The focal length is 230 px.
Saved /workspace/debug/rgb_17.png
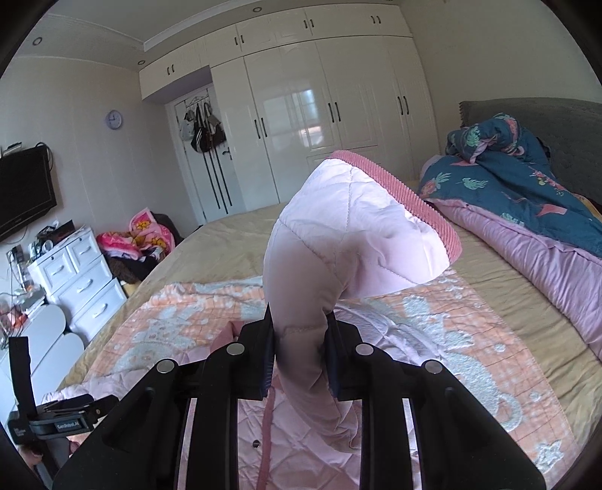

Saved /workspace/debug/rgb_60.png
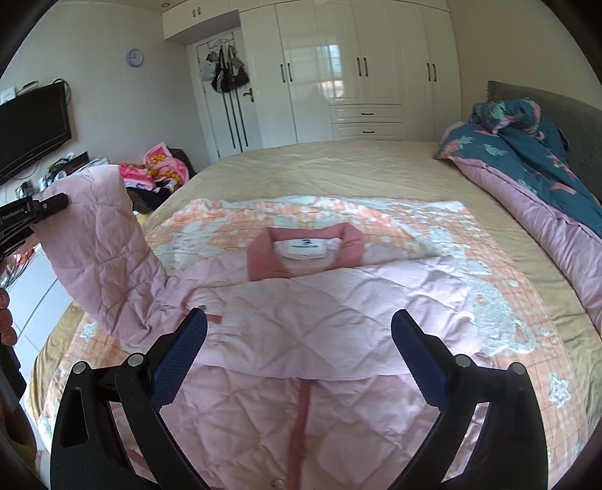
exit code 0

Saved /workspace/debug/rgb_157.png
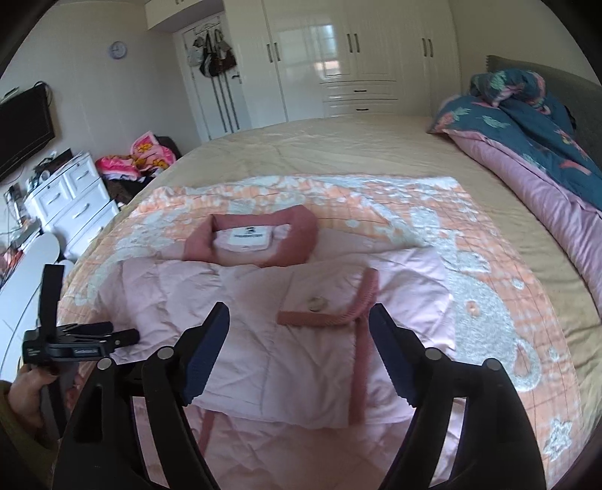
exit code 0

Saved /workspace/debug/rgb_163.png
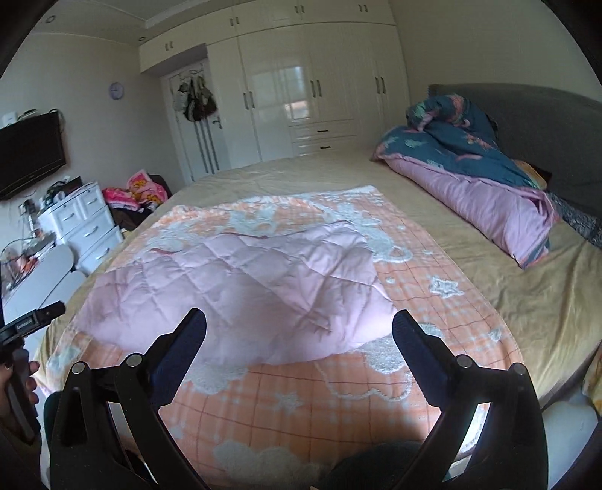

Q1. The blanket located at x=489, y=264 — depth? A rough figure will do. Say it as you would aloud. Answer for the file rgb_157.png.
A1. twenty-eight centimetres

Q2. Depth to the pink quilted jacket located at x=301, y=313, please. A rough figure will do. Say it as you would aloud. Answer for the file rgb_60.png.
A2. thirty centimetres

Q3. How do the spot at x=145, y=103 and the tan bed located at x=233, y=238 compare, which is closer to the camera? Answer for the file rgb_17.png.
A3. the tan bed located at x=233, y=238

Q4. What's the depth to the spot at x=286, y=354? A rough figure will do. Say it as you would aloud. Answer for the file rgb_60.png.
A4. twenty-six centimetres

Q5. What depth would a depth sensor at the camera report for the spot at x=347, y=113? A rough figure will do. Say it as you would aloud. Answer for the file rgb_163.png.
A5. two hundred forty-six centimetres

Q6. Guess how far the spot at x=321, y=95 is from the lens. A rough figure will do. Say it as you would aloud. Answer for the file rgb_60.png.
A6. two hundred nine centimetres

